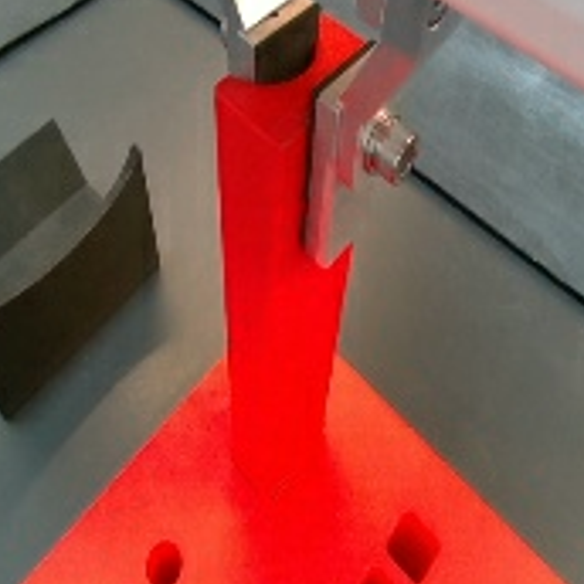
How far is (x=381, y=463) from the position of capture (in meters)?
0.242

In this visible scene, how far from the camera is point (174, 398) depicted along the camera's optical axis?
306mm

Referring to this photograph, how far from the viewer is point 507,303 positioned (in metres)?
0.351

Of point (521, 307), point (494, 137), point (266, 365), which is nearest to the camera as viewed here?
point (266, 365)

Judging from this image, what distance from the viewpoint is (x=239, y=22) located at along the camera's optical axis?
0.125 metres

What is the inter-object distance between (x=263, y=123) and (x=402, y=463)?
156 millimetres

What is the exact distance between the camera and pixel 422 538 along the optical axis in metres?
0.234

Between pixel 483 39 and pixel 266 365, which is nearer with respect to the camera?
pixel 266 365

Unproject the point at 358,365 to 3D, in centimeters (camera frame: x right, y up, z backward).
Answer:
(4.0, -3.3, -32.3)

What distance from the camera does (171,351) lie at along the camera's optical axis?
32.1 centimetres

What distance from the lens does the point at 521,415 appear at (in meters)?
0.314

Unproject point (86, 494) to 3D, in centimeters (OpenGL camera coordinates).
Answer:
(-11.0, -8.1, -27.7)

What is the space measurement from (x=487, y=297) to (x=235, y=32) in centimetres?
27.0

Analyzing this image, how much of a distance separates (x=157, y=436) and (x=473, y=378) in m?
0.190

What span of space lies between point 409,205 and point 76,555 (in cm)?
27.5

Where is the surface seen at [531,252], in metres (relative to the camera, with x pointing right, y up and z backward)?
(0.160, 0.019, -0.363)

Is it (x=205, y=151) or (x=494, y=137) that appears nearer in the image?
(x=494, y=137)

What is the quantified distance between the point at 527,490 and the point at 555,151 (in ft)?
0.556

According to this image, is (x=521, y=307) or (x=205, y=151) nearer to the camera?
(x=521, y=307)

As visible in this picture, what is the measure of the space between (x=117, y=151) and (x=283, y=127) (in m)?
0.305

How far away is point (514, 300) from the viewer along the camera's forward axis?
352 mm

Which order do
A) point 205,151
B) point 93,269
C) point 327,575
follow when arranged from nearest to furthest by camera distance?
point 327,575
point 93,269
point 205,151

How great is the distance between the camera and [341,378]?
26.1 centimetres
